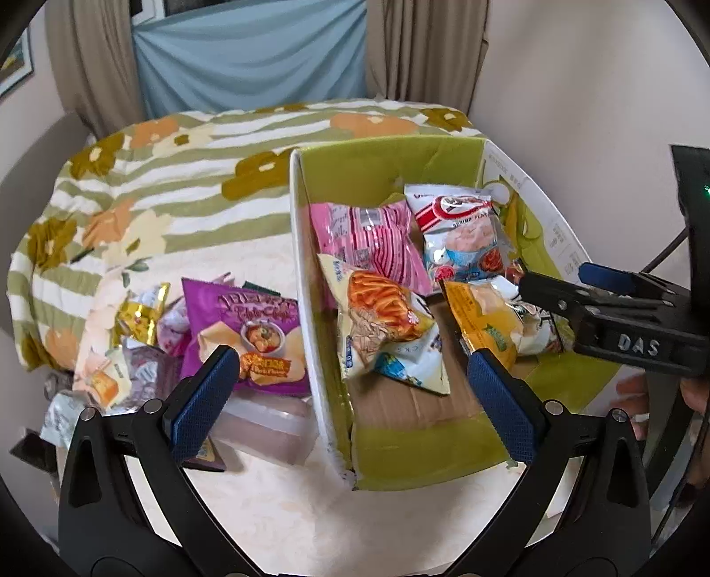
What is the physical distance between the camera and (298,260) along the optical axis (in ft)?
0.589

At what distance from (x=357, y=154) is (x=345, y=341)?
0.202m

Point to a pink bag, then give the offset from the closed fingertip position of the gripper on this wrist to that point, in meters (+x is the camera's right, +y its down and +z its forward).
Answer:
(377, 239), offset (0.022, -0.065, 0.126)

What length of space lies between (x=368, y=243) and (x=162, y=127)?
3.968ft

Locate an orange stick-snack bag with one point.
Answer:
[382, 328]

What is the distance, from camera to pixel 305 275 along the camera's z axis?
6.98 inches

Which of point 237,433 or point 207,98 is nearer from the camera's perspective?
point 237,433

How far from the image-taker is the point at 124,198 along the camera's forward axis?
694 mm

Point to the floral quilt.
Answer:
(178,186)

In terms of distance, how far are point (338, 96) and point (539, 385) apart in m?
1.499

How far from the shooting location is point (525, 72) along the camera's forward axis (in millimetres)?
683

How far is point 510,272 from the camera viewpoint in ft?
0.855

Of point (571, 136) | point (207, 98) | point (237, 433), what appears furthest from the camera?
point (207, 98)

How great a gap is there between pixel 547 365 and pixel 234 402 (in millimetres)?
314

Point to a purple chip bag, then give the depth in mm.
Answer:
[249, 328], 197 mm

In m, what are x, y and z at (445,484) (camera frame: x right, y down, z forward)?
(0.086, 0.201, 0.190)

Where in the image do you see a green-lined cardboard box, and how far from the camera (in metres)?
(386, 173), 0.310 metres

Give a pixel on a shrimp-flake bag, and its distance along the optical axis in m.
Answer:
(462, 231), 0.273 m

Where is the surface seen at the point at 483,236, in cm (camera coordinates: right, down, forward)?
(13.6, -3.8, 26.6)

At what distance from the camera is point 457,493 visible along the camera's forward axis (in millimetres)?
183

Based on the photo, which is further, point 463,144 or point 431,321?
point 463,144

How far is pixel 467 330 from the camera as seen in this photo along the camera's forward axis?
22.6 cm

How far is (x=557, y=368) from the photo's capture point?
210 mm
